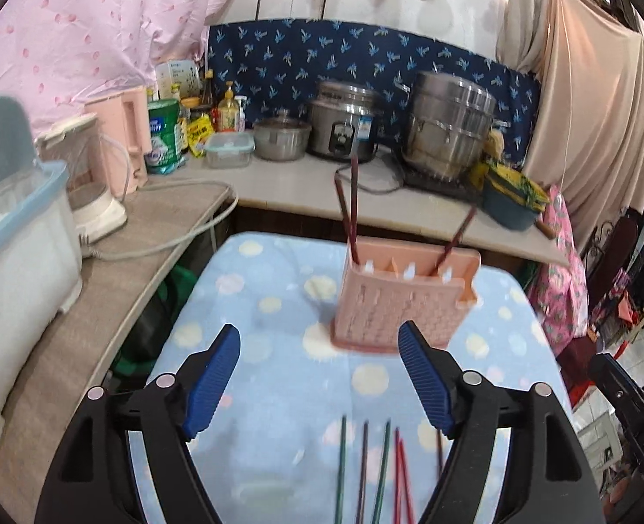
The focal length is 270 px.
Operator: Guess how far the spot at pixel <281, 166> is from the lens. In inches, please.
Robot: 29.6 in
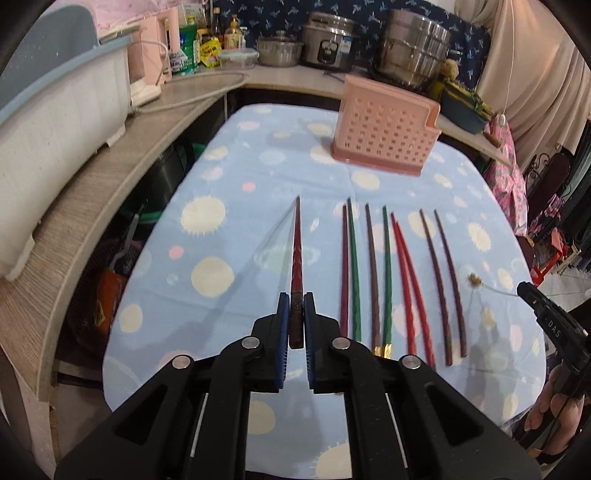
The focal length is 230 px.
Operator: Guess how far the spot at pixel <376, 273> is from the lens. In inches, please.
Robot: 9.9 in
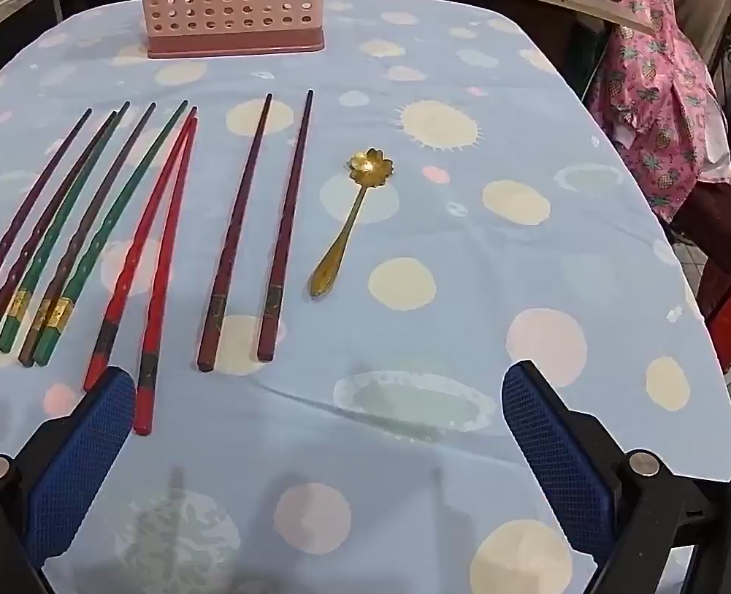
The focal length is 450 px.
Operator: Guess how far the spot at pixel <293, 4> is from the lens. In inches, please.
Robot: 14.1 in
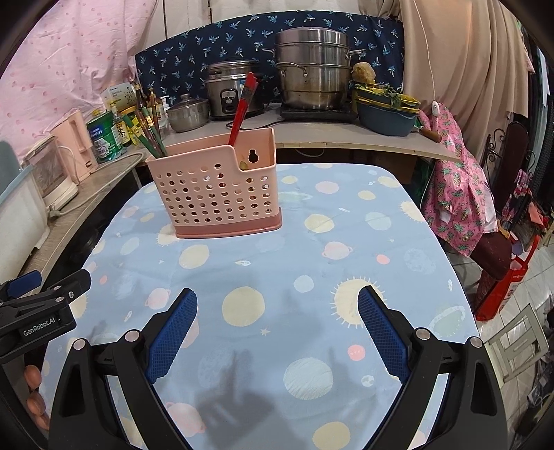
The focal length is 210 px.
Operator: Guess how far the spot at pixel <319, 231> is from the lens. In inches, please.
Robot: 12.8 in
